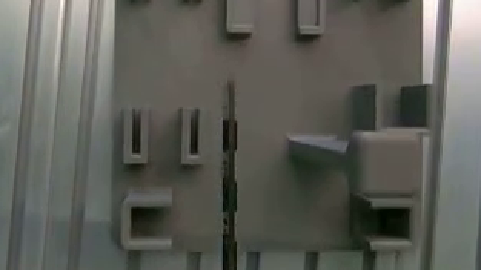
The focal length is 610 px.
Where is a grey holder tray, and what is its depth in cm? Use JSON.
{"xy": [305, 14], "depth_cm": 39.9}
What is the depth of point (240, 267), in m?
0.409
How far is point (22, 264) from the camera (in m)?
0.400
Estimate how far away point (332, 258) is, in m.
0.411
